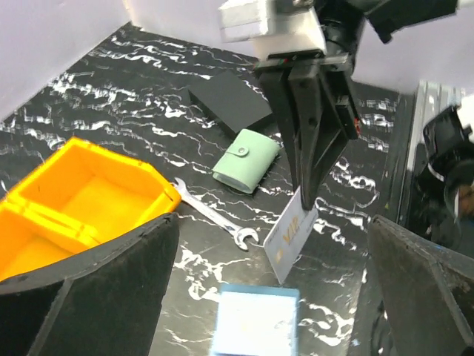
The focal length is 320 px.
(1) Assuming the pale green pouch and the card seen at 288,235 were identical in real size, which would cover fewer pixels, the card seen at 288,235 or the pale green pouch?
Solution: the pale green pouch
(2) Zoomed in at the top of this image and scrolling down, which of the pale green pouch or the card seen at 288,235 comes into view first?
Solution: the pale green pouch
